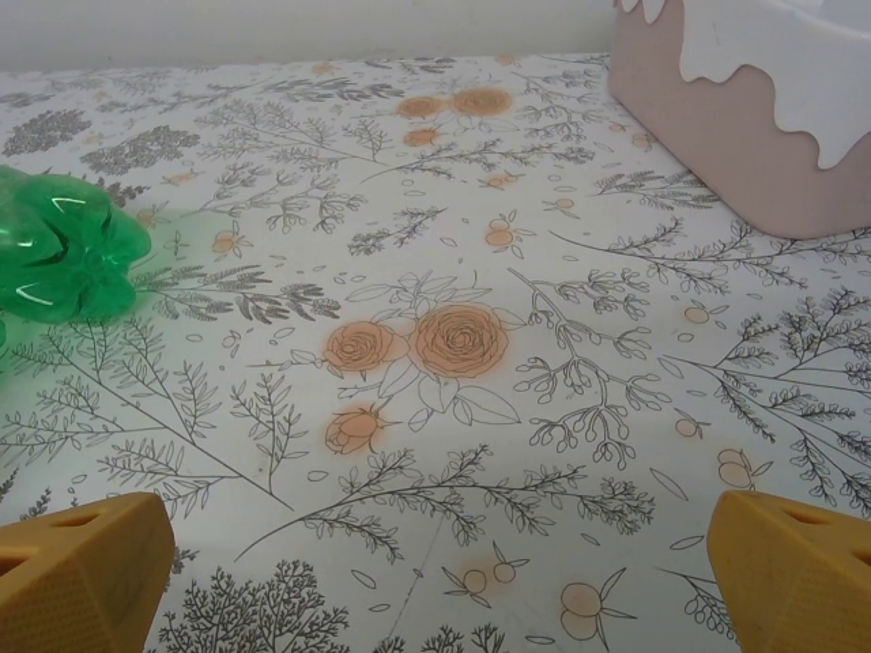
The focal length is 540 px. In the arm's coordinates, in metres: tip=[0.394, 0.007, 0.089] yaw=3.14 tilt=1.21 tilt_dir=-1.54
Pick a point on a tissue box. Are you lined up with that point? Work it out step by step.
Tissue box: at (754, 91)
Spot straight below the gripper: (462, 632)
Gap right in the picture ≈ 0.130 m
Gap up in the picture ≈ 0.179 m
Picture right, in the arm's axes = (cos(yaw), sin(yaw)) = (cos(3.14), sin(3.14)) = (-1.000, 0.002)
Picture up, in the arm's axes = (-sin(yaw), cos(yaw)) = (-0.002, -1.000)
Move = gap right * picture right + gap up * picture up = 0.130 * (-1.000, 0.002) + 0.179 * (-0.002, -1.000) = (-0.130, -0.179) m
New position = tip + move = (0.394, 0.007) + (-0.130, -0.179) = (0.264, -0.172) m
Length of the move = sqrt((-0.130)^2 + (-0.179)^2) = 0.221 m
Lined up (within 0.02 m)? 0.221 >= 0.02, so no
